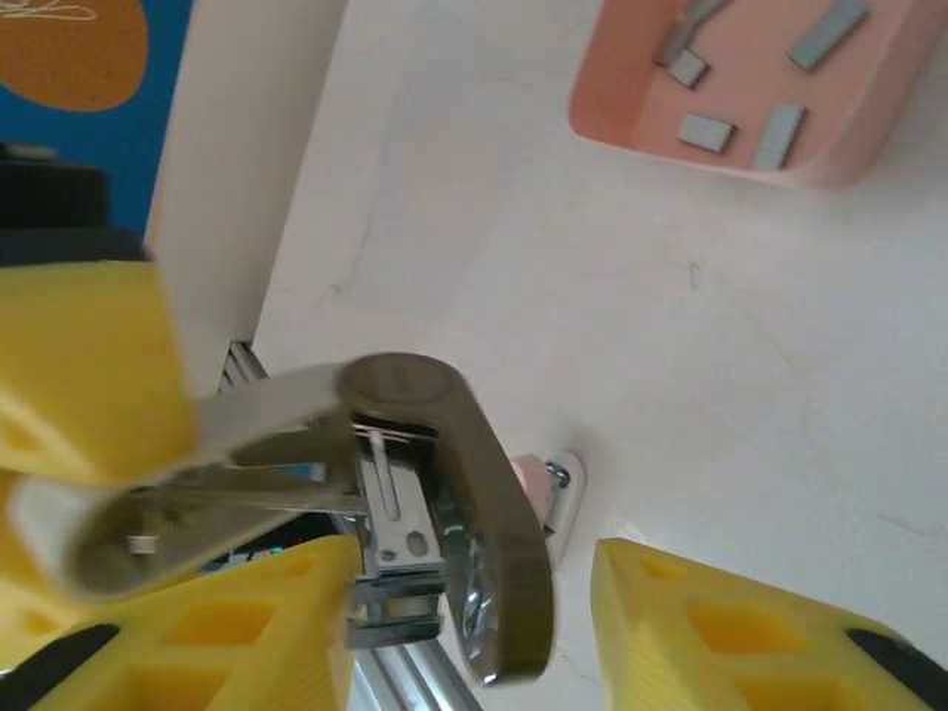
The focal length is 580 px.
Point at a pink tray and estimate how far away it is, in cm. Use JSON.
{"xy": [627, 104], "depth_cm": 29.0}
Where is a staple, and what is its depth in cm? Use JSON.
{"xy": [705, 132], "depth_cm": 26.1}
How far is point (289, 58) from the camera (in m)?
0.66
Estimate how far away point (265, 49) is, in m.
0.65
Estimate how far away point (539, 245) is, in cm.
34.3
